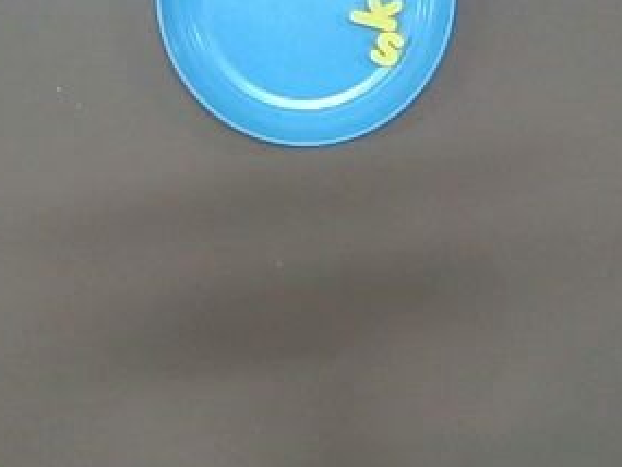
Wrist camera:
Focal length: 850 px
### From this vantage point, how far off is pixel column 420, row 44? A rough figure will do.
0.57 m from the camera.

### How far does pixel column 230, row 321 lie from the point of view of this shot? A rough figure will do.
Maybe 0.64 m.

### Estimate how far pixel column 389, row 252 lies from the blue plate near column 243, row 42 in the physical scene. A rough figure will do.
Looks like 0.19 m.

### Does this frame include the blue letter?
No.

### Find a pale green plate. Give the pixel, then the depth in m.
There isn't a pale green plate in this view.

